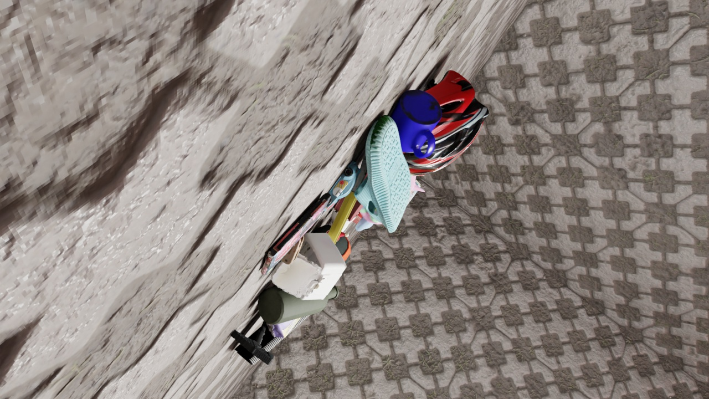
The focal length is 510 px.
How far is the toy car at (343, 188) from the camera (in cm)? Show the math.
Endpoints: (358, 166), (327, 209)
Real size ≈ 9.5 cm
Size in pixels = √((358 - 327)² + (209 - 166)²) = 53 px
Depth = focal length × real size / size in pixels = 510 × 9.5 / 53 = 91.4 cm
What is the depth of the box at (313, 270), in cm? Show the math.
Endpoints: (327, 234), (279, 288)
Real size ≈ 13.6 cm
Size in pixels = √((327 - 279)² + (288 - 234)²) = 72 px
Depth = focal length × real size / size in pixels = 510 × 13.6 / 72 = 96.3 cm
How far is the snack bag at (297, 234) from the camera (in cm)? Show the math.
Endpoints: (329, 194), (260, 270)
Real size ≈ 16.4 cm
Size in pixels = √((329 - 260)² + (270 - 194)²) = 103 px
Depth = focal length × real size / size in pixels = 510 × 16.4 / 103 = 81.2 cm
